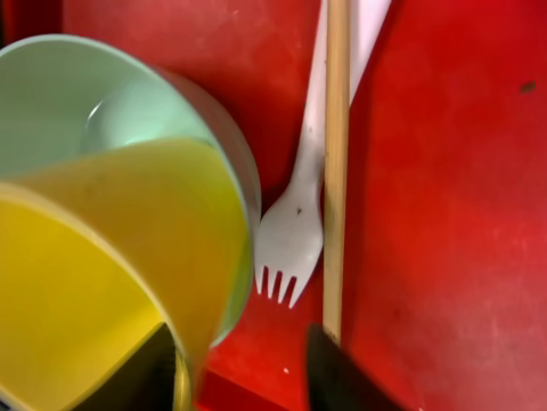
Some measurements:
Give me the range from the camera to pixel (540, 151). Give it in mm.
roughly 121mm

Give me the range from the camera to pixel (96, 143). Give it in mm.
roughly 149mm

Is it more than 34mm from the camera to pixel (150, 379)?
yes

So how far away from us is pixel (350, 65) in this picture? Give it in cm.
roughly 12.1cm

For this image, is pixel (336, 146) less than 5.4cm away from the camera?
no

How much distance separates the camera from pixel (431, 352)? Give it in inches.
roughly 6.3in

